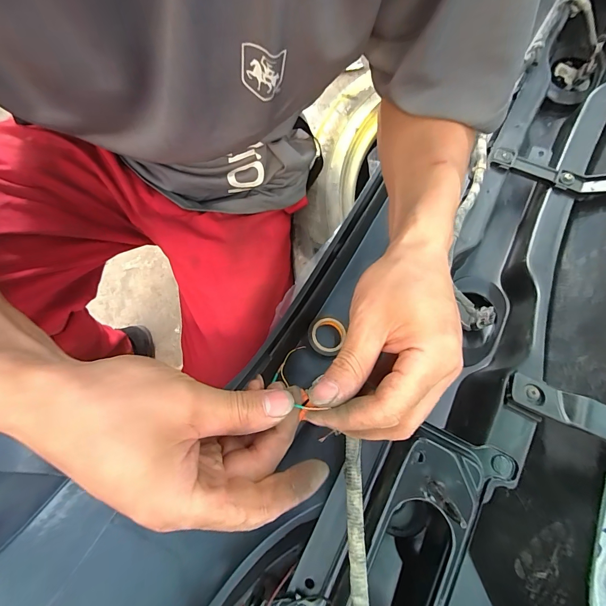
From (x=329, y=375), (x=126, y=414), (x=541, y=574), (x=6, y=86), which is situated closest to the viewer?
(x=126, y=414)

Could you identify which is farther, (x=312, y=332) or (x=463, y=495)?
(x=312, y=332)

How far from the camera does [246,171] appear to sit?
1.419 ft

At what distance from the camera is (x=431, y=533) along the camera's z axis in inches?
11.91

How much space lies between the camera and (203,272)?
1.397 feet

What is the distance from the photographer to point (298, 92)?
26.9cm

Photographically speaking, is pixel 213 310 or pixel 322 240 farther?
pixel 322 240

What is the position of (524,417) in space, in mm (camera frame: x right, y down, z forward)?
(199, 103, 291)

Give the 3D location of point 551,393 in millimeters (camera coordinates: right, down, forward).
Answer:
(219, 79, 284)

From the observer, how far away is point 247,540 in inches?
13.35

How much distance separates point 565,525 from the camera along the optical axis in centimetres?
27.6

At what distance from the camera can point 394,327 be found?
193 millimetres

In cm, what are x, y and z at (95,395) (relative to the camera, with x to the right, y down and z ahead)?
(-9.9, 4.4, 15.4)

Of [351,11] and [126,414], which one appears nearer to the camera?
[126,414]

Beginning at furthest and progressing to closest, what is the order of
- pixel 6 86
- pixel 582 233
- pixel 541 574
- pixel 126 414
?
pixel 582 233, pixel 541 574, pixel 6 86, pixel 126 414

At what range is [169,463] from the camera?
0.498 feet

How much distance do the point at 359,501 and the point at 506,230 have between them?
434 millimetres

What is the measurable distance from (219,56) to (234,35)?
0.016m

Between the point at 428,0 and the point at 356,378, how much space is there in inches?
9.65

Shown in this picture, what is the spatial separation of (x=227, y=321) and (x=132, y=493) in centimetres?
31.3

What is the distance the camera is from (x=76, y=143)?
0.370 m

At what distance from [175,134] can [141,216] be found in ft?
0.499

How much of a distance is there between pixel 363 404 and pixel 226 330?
30.5 cm
